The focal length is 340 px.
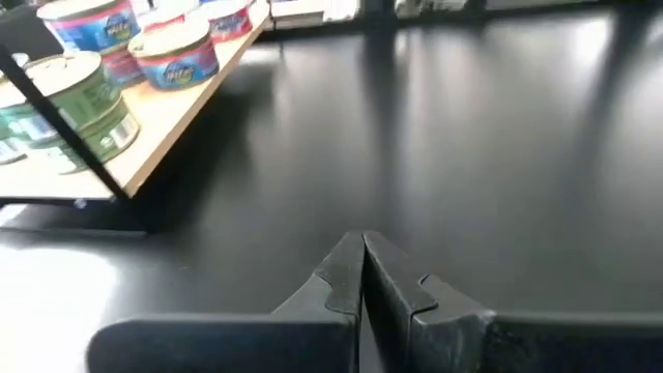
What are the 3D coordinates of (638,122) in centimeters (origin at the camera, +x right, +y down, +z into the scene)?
(25.7, -5.7, 28.0)

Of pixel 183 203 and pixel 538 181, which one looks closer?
pixel 538 181

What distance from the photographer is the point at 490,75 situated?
36.9 centimetres

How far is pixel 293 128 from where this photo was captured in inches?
13.72

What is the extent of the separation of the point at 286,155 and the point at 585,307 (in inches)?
9.75

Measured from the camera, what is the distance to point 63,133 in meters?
0.201

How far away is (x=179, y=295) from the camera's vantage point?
22.4cm

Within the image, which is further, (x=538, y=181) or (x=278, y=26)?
(x=278, y=26)

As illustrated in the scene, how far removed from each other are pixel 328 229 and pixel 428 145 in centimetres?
12.3

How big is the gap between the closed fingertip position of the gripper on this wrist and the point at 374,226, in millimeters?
135

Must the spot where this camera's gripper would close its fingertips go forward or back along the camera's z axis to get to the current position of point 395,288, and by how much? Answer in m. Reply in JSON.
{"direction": "back", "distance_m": 0.040}

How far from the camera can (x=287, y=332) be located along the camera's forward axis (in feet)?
0.112

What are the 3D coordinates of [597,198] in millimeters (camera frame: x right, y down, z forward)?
(184, 6, 232)

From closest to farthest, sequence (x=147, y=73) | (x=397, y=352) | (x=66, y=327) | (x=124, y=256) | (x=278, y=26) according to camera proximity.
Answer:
(x=397, y=352)
(x=66, y=327)
(x=124, y=256)
(x=147, y=73)
(x=278, y=26)

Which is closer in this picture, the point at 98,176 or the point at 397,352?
the point at 397,352

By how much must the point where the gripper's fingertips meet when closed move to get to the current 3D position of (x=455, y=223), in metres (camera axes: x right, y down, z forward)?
(0.075, 0.004, 0.125)

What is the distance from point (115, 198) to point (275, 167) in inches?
4.98

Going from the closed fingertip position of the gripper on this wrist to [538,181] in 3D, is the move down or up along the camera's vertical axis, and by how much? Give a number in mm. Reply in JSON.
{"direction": "up", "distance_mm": 25}

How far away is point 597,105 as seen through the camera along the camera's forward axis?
30.5cm

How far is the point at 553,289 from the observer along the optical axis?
191 millimetres

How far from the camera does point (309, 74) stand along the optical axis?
1.422 feet

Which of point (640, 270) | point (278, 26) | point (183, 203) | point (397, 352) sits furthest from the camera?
point (278, 26)

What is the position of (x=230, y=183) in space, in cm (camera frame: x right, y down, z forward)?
(-9.3, -0.6, 30.1)

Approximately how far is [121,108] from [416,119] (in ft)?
0.868

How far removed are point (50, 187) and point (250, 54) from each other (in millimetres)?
337

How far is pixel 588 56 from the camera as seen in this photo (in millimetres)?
367

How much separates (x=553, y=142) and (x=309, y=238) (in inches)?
8.56
